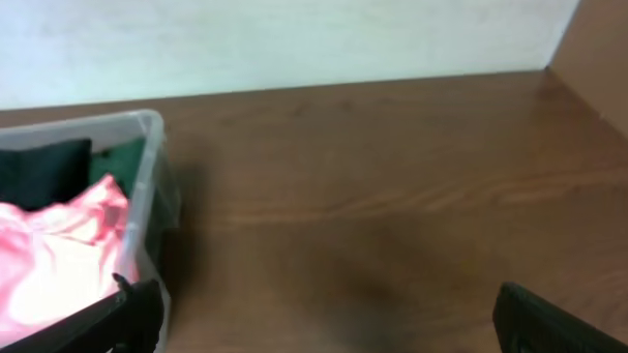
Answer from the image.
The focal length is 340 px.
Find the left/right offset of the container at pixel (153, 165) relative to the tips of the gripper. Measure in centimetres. 19 cm left
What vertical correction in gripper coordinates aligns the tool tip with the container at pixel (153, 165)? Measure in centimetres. 6 cm down
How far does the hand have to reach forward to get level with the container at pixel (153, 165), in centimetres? 26 cm
